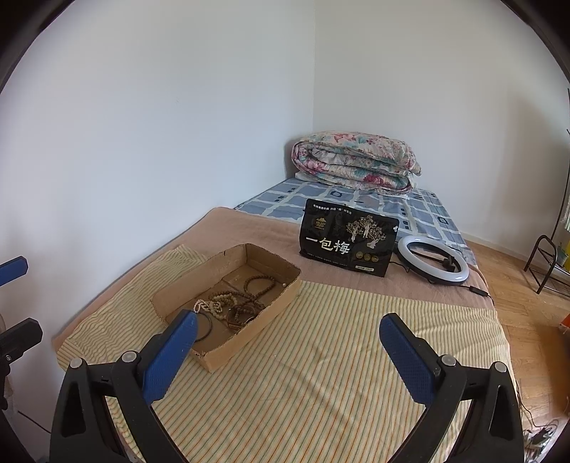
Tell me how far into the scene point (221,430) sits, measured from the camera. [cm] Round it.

21 centimeters

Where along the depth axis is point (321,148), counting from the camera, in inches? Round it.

45 inches

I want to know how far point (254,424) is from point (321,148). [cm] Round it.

123 centimeters

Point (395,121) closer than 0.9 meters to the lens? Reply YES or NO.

NO

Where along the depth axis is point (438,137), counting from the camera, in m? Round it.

1.17 meters

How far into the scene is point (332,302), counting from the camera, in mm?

436 millimeters

